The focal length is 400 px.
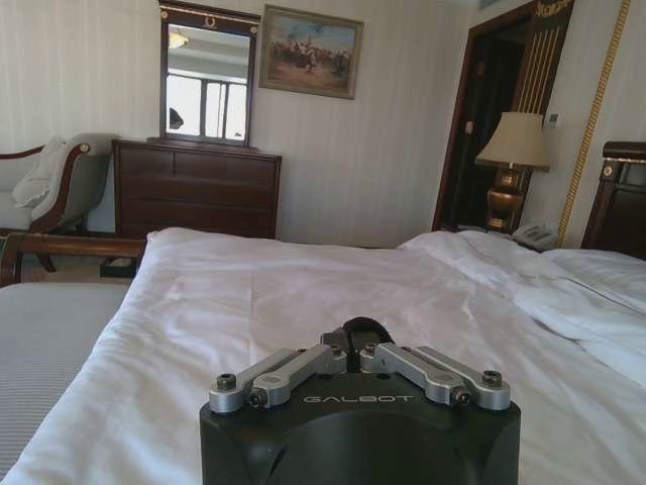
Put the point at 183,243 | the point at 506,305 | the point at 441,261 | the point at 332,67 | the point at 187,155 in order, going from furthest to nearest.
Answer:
the point at 332,67
the point at 187,155
the point at 441,261
the point at 183,243
the point at 506,305

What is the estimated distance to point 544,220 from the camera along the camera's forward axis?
96.56 inches

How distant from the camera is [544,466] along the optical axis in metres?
0.59

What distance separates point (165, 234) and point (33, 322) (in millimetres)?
513

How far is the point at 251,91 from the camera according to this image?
3181 mm

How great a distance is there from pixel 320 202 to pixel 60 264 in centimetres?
205.5

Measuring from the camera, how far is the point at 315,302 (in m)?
1.02

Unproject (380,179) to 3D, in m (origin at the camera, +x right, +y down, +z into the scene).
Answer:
(0.508, -0.624, 3.645)

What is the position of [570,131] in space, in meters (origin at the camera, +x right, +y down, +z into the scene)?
(1.437, -0.675, 2.299)

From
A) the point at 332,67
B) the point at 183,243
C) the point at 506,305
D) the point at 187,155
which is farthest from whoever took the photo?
the point at 332,67

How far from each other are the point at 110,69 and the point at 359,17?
1.99m

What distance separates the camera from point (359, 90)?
339.2cm

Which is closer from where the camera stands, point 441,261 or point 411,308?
point 411,308

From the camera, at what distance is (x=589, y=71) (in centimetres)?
219.6

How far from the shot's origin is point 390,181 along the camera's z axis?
367.1 cm

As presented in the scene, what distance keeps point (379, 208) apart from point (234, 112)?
152.3 centimetres

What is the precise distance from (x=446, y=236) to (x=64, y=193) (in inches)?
91.22

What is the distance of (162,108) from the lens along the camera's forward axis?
3071mm

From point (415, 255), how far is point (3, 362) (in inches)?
54.28

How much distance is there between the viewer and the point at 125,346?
76.1cm

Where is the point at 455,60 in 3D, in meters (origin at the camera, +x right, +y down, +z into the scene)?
(1.156, -1.650, 3.478)

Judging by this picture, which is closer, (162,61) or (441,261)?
(441,261)

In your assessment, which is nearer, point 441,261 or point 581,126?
point 441,261
